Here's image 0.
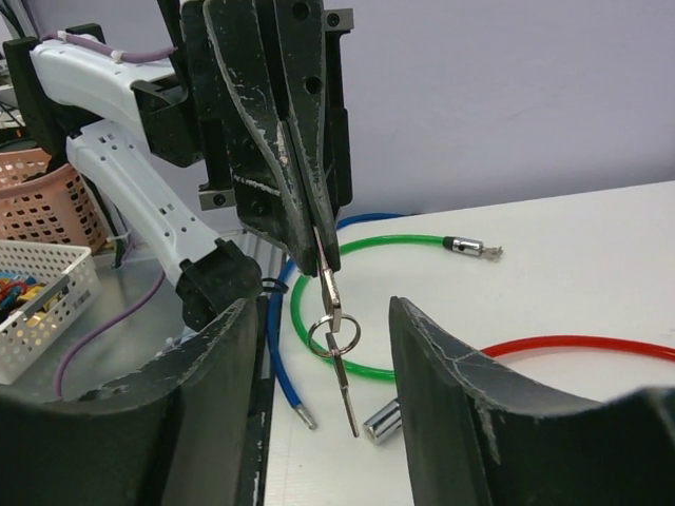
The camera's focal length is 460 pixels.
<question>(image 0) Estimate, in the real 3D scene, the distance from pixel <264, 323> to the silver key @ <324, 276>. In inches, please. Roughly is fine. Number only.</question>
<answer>18</answer>
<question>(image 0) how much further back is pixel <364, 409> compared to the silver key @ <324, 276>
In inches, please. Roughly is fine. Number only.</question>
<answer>12</answer>
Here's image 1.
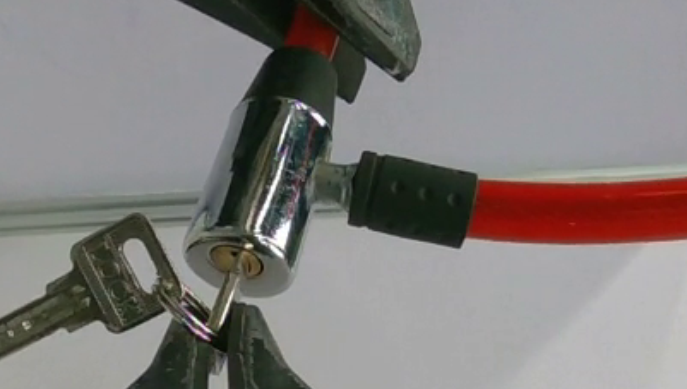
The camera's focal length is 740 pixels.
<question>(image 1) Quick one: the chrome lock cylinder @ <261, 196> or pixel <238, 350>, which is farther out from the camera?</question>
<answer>chrome lock cylinder @ <261, 196></answer>
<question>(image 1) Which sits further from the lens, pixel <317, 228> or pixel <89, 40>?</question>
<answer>pixel <317, 228></answer>
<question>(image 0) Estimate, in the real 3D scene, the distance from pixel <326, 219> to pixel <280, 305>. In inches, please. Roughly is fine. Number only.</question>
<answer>19</answer>
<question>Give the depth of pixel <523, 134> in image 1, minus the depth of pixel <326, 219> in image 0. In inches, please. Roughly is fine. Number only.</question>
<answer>27</answer>
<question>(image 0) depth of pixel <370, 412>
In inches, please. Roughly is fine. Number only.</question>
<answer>19</answer>
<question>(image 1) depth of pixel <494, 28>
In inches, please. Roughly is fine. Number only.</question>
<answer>28</answer>
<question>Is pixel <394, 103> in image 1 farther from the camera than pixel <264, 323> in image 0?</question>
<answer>yep</answer>
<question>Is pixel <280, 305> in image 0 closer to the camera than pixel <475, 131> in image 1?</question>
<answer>yep</answer>
